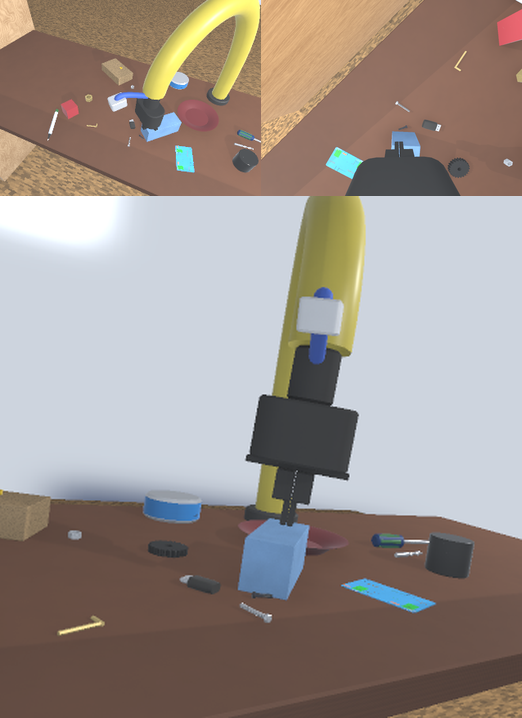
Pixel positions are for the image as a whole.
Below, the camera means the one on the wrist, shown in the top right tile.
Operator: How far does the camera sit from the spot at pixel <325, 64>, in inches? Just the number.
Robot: 30
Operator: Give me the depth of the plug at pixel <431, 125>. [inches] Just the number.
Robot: 9
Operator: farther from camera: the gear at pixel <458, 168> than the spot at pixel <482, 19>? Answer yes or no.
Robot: yes
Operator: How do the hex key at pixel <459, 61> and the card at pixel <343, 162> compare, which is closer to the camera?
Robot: hex key
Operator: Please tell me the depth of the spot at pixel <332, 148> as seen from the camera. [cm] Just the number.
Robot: 25
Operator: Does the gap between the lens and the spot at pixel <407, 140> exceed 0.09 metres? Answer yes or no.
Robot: yes
